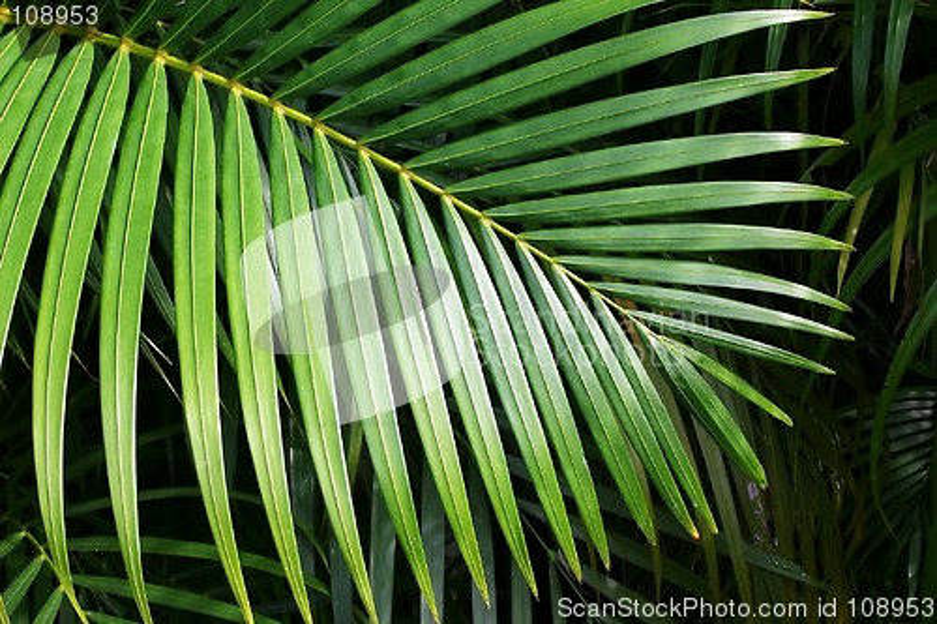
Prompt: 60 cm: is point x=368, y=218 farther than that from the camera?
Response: yes

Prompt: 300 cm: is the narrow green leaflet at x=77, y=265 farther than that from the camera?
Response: no

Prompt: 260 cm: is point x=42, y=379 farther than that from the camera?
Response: no

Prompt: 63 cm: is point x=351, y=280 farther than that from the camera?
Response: yes

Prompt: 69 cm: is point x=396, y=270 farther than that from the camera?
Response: yes

